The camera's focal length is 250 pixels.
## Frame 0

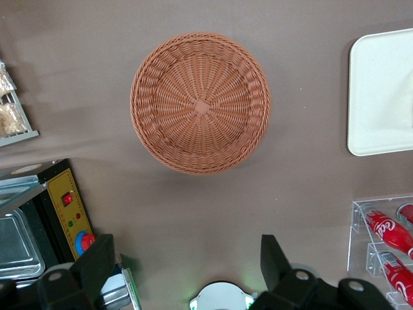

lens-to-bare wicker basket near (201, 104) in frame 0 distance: 55.8 centimeters
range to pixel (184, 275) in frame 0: 71.4 centimeters
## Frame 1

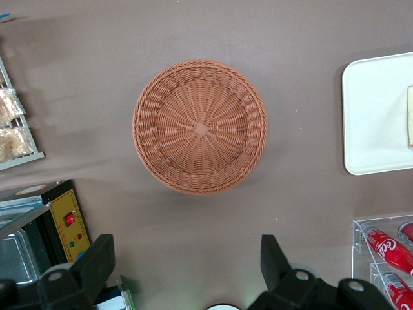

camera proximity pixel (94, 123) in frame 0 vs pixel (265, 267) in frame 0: pixel (265, 267) in frame 0
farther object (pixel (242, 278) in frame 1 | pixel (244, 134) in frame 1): pixel (242, 278) in frame 1
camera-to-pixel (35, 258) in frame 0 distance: 57.7 centimeters
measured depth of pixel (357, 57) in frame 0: 53.6 centimeters
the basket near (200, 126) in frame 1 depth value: 58.1 centimeters
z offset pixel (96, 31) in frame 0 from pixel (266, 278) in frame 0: 39.7 centimeters
